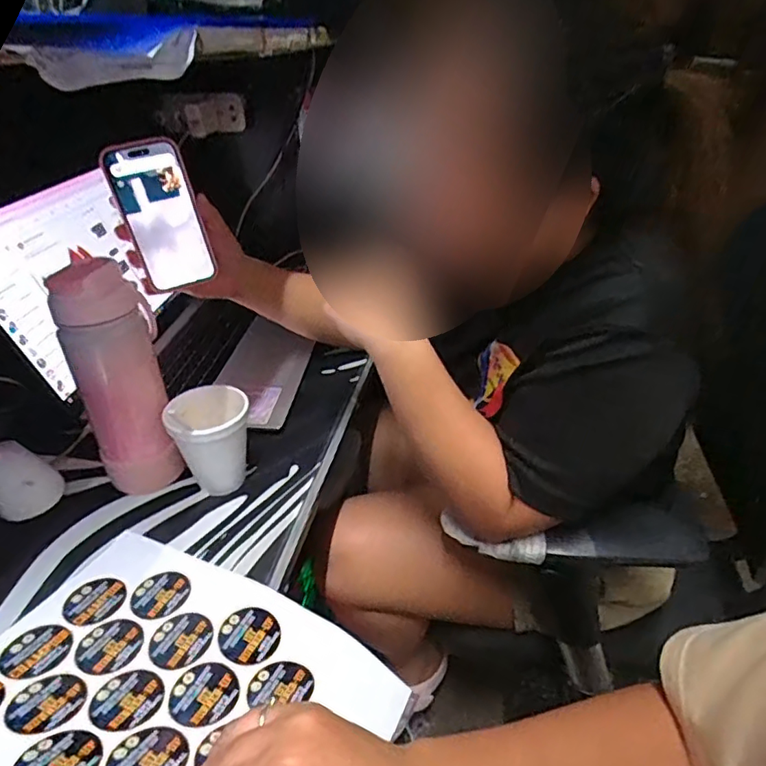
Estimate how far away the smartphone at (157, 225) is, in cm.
54.2
